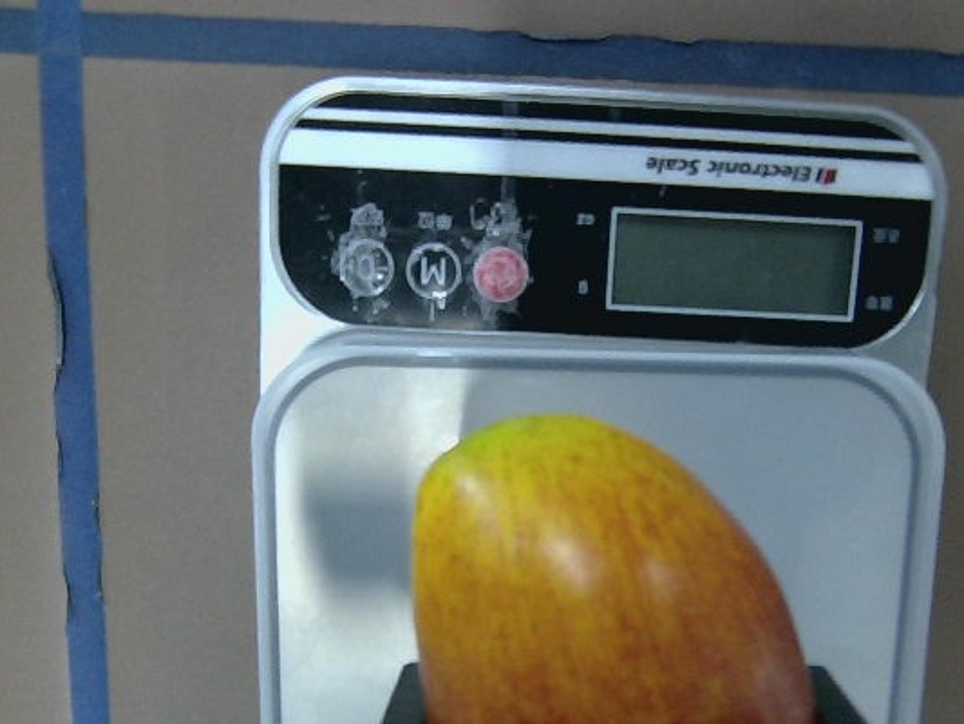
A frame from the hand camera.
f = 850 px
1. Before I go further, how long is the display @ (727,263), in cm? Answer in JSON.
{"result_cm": 5.3}
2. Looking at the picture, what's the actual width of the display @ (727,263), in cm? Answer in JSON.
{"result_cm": 2.1}
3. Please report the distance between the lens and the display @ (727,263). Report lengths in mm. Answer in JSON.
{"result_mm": 181}
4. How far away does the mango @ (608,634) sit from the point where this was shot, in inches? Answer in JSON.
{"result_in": 4.6}
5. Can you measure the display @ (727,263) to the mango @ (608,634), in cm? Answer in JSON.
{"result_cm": 9.6}
